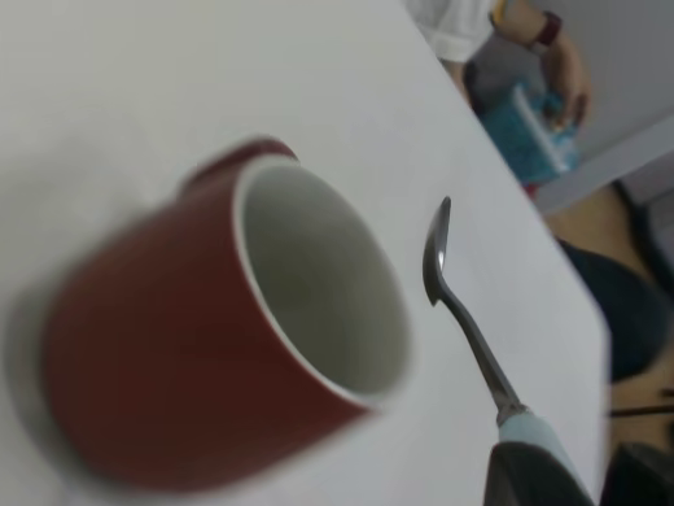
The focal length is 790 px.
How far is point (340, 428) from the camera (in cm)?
21.6
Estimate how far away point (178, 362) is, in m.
0.201
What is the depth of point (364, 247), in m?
0.248
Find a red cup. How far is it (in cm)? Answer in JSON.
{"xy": [235, 330], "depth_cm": 19.0}
